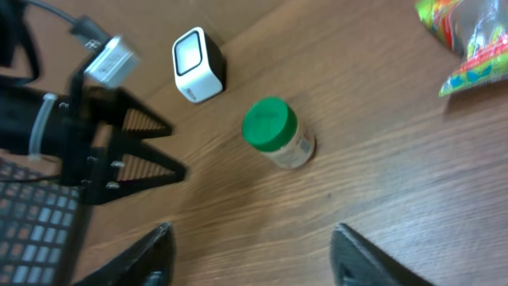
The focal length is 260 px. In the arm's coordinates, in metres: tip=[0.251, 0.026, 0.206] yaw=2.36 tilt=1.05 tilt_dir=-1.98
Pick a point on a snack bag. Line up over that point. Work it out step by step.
Snack bag: at (468, 22)
Spot straight below the gripper: (371, 268)
Gap right in the image ≈ 0.143 m
Gap up in the image ≈ 0.207 m
Image right, in the arm's axes = (cos(yaw), sin(yaw)) = (cos(2.36), sin(2.36)) = (-0.710, 0.704)
Image up, in the arm's axes = (-sin(yaw), cos(yaw)) = (-0.704, -0.710)
Move = gap right × image right + gap up × image up = 0.143 × (-0.710, 0.704) + 0.207 × (-0.704, -0.710) = (-0.247, -0.046) m
New position = tip + move = (0.251, 0.026) + (-0.247, -0.046) = (0.004, -0.020) m
Distance to move = √((-0.247)² + (-0.046)²) = 0.251 m
Lined up before the move (within 0.02 m)? 0.251 ≥ 0.02, so no
